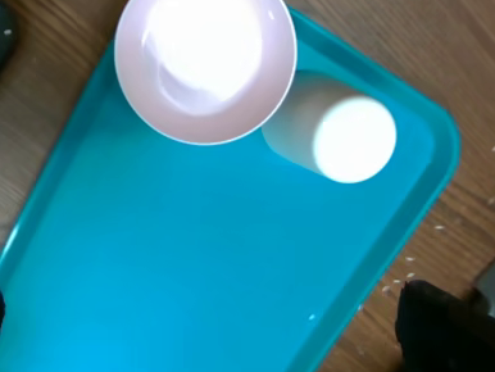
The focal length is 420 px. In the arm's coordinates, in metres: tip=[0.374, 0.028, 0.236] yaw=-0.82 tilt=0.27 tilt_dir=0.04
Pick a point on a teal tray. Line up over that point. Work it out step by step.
Teal tray: at (195, 261)
Spot straight below the gripper: (150, 127)
Offset right in the image ≈ 0.039 m
Offset up in the image ≈ -0.132 m
Image right, in the arm's axes = (cos(yaw), sin(yaw)) = (cos(-0.82), sin(-0.82)) = (0.682, -0.731)
Image up, in the arm's axes = (-sin(yaw), cos(yaw)) = (0.731, 0.682)
Move = offset right × image right + offset up × image up = 0.039 × (0.682, -0.731) + (-0.132) × (0.731, 0.682) = (-0.070, -0.119) m
New position = tip + move = (0.374, 0.028) + (-0.070, -0.119) = (0.304, -0.091) m
Length of the move = √((-0.070)² + (-0.119)²) = 0.138 m
Lined up to begin with (within 0.02 m)? 0.138 ≥ 0.02, so no
